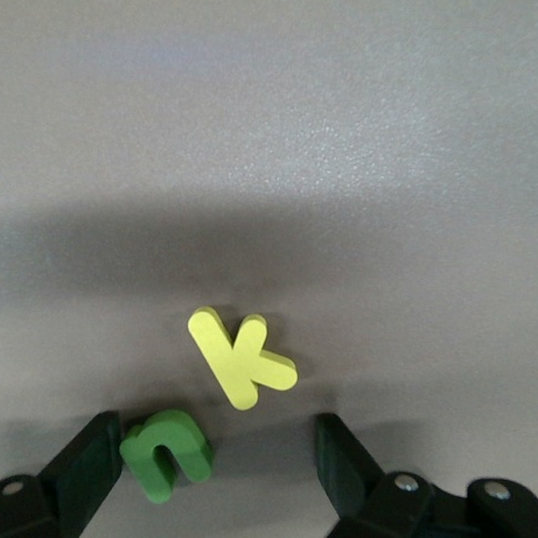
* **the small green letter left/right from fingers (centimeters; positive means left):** +1.4
